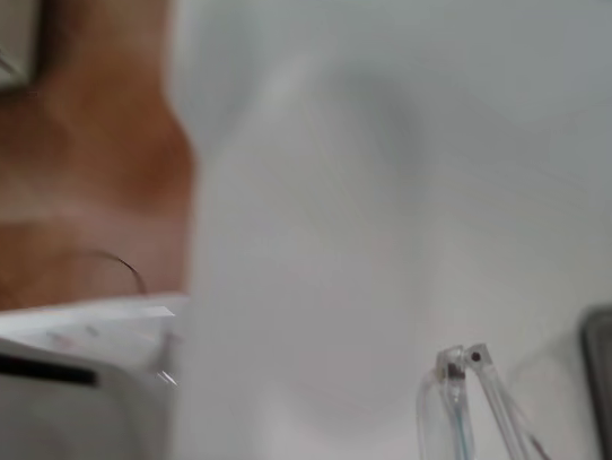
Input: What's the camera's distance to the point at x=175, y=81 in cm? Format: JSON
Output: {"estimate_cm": 37.3}
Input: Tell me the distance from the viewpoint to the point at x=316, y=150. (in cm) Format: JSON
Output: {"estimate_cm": 33.9}
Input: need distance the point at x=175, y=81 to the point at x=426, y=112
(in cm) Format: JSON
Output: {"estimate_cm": 13.8}
